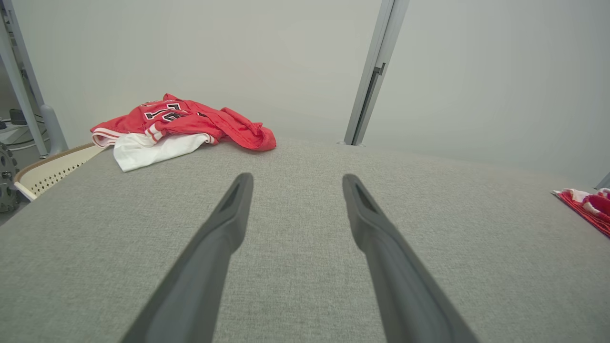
A string stretched from the spot at (415, 103) to the red garment at (199, 121) would measure 63.2 cm.
Of the pair the spot at (508, 178) and the spot at (82, 44), the one farther out is the spot at (82, 44).
Along the viewing axis, the spot at (390, 137) lies beyond the red garment at (199, 121) by 40.1 cm.
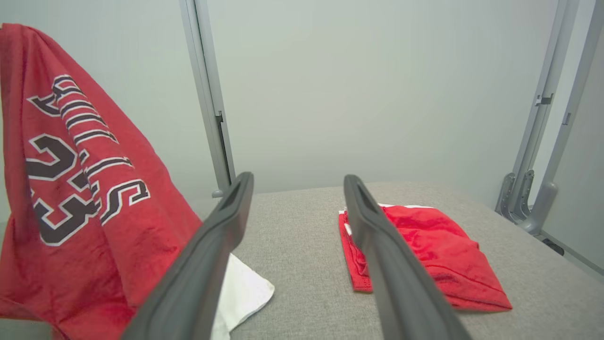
A string stretched from the frame posts at (210, 94) to the spot at (270, 240) would measure 51.0 cm.
Of the pair the spot at (453, 274) and the frame posts at (210, 94), the one farther out is the frame posts at (210, 94).
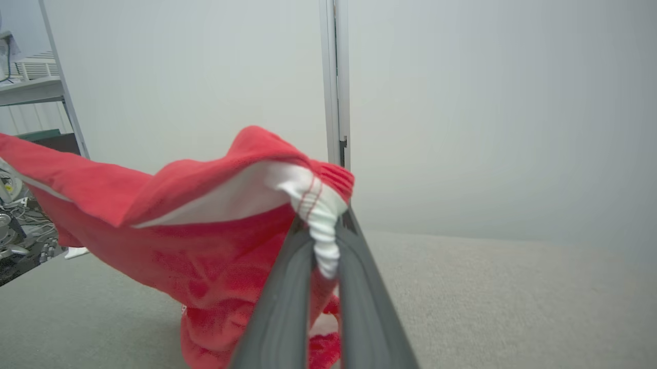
A string stretched from the spot at (477, 58) to the spot at (430, 290) would measure 53.1 cm.
Of the pair the spot at (479, 245) and the spot at (471, 101), the one farther out is the spot at (471, 101).
